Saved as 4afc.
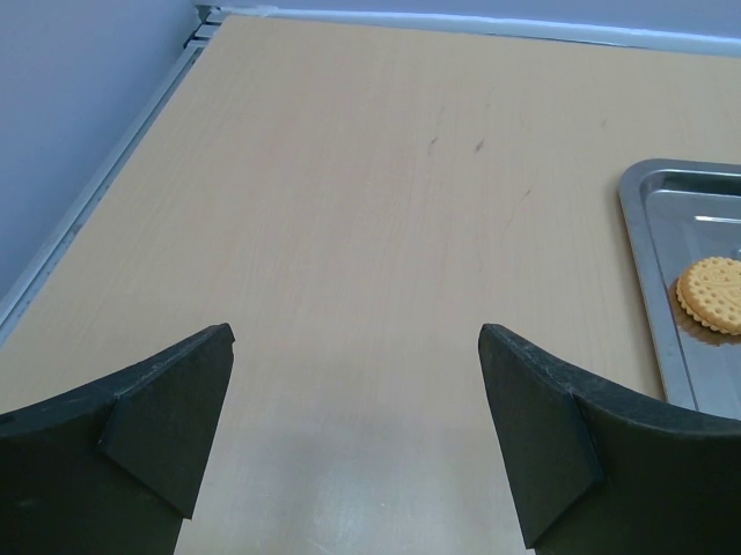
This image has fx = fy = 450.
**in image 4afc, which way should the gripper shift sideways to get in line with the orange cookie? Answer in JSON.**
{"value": "right"}

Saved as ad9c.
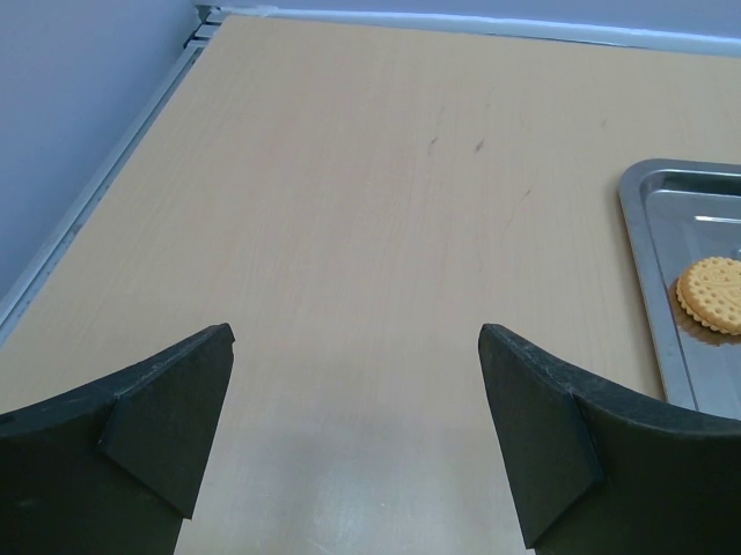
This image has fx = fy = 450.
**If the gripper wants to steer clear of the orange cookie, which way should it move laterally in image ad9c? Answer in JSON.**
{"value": "left"}

